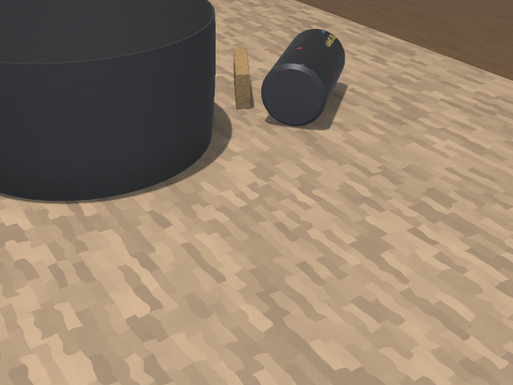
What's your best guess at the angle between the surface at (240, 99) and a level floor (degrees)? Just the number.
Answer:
90
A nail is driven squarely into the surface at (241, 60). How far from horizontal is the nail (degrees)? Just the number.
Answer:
90
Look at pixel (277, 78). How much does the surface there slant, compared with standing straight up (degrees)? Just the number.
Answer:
0
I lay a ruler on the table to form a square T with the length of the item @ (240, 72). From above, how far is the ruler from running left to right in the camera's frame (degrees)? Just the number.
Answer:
4
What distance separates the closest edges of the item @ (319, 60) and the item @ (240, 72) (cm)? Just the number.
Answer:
2.0
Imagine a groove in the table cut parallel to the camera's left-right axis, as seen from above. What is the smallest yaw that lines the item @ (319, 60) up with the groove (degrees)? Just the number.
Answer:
74
